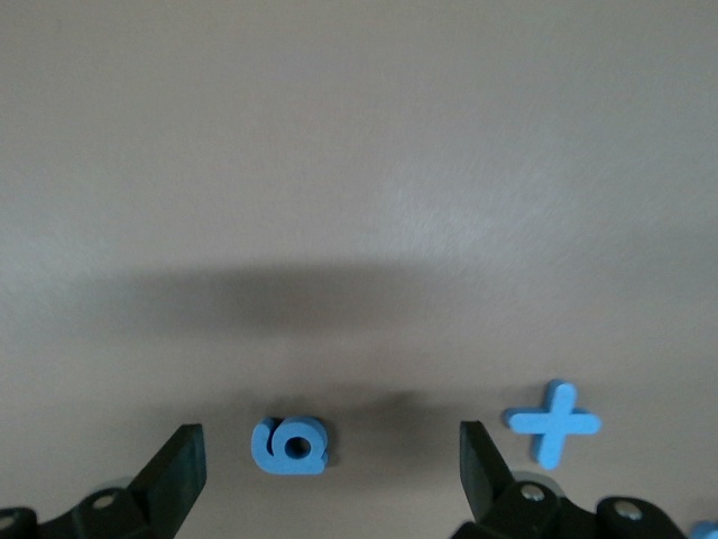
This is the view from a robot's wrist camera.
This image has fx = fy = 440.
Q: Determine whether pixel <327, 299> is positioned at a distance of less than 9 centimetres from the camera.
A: no
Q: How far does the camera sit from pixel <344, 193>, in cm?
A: Somewhere near 19.6 centimetres.
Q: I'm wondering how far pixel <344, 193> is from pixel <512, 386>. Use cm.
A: About 11.5 centimetres apart.
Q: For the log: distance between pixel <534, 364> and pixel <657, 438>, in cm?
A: Close to 6.5 centimetres.
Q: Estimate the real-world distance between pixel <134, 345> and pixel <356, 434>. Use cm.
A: Around 11.1 centimetres.
